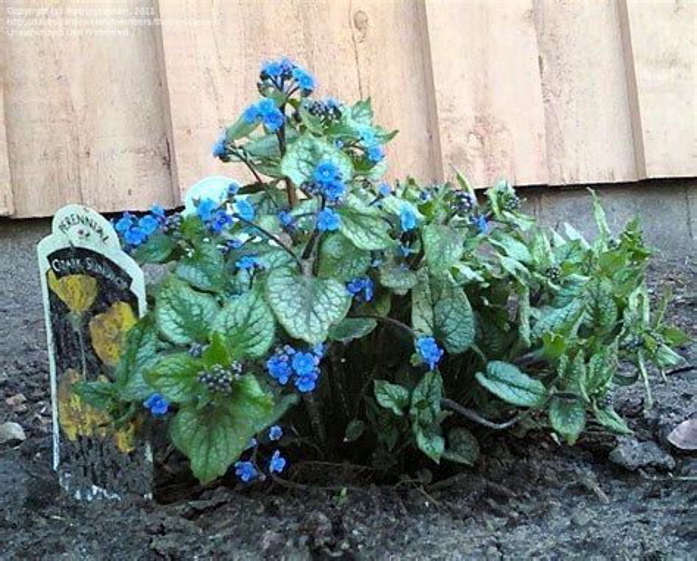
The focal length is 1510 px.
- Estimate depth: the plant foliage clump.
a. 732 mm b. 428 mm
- a. 732 mm
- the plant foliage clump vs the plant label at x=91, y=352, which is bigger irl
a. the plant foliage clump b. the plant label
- a. the plant foliage clump
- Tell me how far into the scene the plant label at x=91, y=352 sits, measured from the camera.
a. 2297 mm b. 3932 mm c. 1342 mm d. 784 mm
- d. 784 mm
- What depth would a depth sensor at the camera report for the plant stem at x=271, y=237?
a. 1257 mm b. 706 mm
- b. 706 mm
